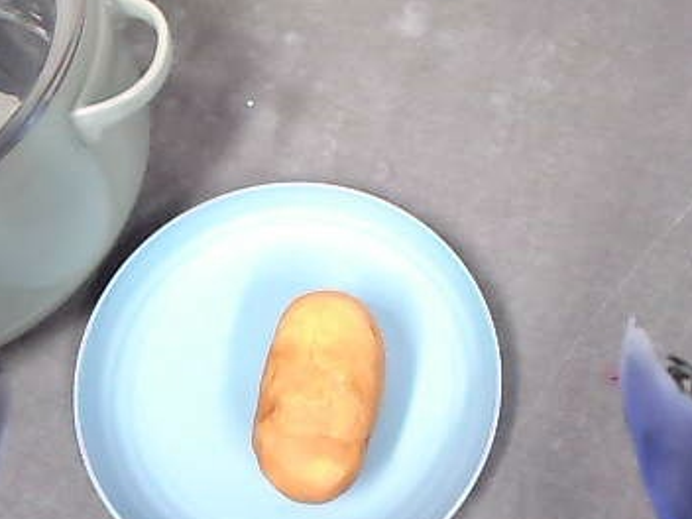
Operator: Estimate the distance between the camera and point (620, 449). I need it in cm. Reply in plain English.
Robot: Close to 42.2 cm.
Operator: Is point (565, 295) out past 110 cm from the camera? (yes/no)
Robot: no
Operator: distance camera point (348, 144)
I need it in cm. Reply in plain English.
Robot: Somewhere near 50.2 cm.
Operator: Find out if point (362, 360) is farther than 20 cm from the camera
(yes/no)
Robot: yes
Operator: distance from camera to point (614, 364)? I need it in cm. Reply in plain English.
Robot: 43.9 cm, roughly.
Operator: Need to know the nearer one: point (427, 120) or point (113, 403). Reply in plain English.
Robot: The nearer one is point (113, 403).
